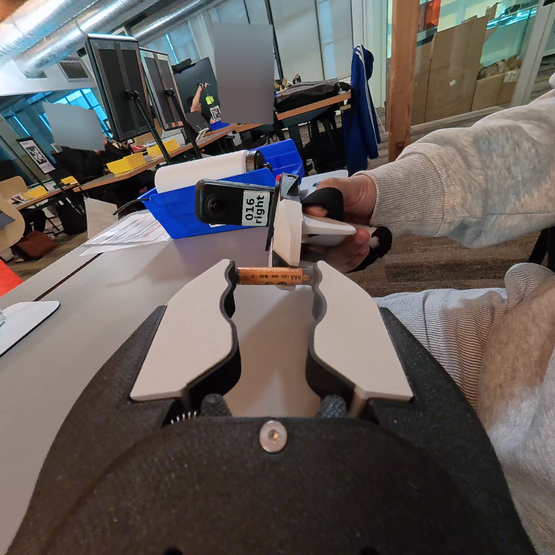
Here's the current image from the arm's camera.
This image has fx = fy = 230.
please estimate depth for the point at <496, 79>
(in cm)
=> 295.1 cm
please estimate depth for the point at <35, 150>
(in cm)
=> 228.0 cm
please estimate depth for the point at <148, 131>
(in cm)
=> 110.7 cm
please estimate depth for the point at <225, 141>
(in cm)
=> 392.6 cm
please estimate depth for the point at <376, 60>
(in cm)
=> 485.7 cm
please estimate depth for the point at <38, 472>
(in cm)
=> 19.3 cm
